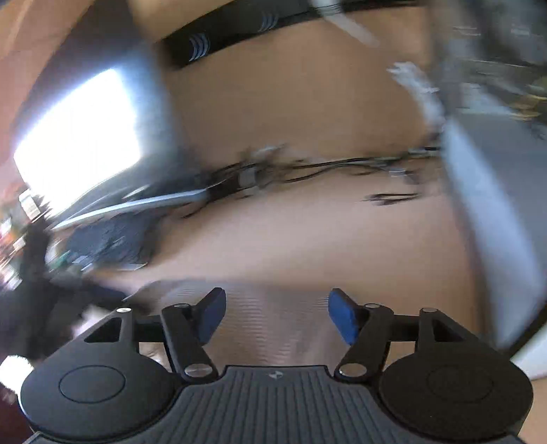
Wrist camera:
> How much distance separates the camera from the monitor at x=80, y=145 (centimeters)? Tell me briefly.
The camera sees the monitor at x=80, y=145 at a depth of 43.0 cm.
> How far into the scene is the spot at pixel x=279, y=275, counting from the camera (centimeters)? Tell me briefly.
The spot at pixel x=279, y=275 has a depth from the camera of 37.2 cm.
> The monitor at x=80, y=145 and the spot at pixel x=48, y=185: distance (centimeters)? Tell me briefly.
The distance separating the monitor at x=80, y=145 and the spot at pixel x=48, y=185 is roughly 25.2 cm.
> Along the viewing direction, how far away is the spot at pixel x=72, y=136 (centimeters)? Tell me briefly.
Along the camera's viewing axis, the spot at pixel x=72, y=136 is 42.4 cm out.
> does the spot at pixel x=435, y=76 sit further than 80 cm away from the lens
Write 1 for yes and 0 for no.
0
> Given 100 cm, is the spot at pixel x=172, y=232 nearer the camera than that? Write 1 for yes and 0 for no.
1
